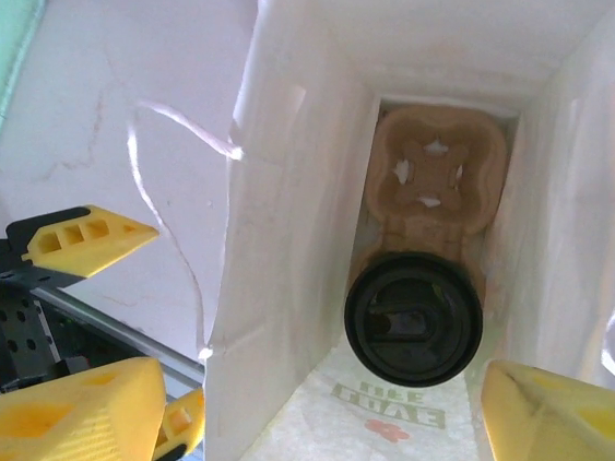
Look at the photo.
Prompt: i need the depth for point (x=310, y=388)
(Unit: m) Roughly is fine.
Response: Estimated at 0.27 m.

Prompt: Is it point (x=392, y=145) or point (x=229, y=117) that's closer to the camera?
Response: Point (x=392, y=145) sits closer.

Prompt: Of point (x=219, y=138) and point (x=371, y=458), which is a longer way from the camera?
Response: It's point (x=219, y=138).

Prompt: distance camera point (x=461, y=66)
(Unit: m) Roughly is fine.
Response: Around 0.23 m.

